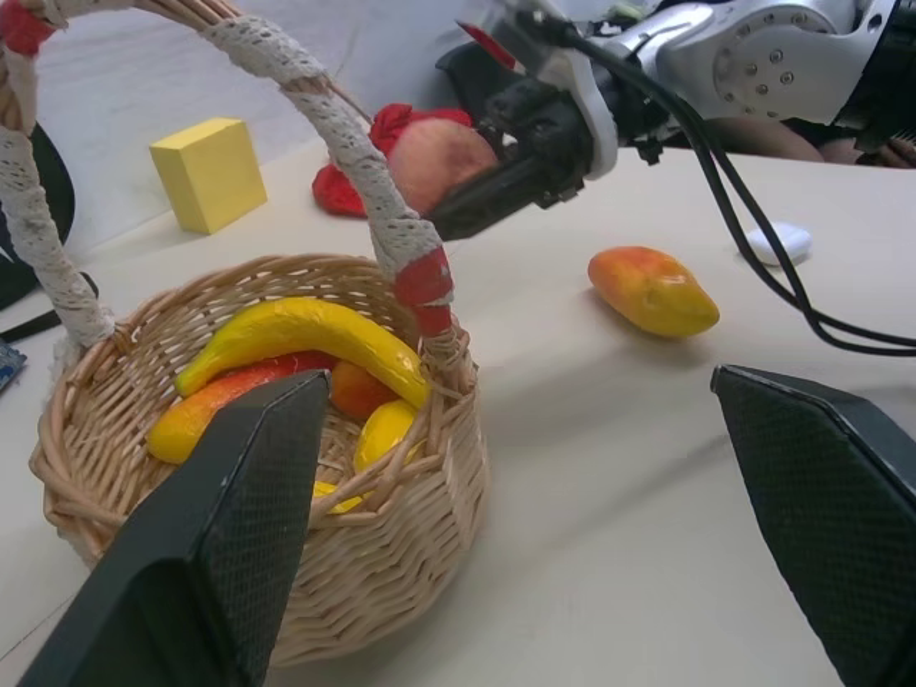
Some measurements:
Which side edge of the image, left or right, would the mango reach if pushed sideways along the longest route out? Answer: left
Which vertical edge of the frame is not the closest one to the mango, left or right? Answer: left
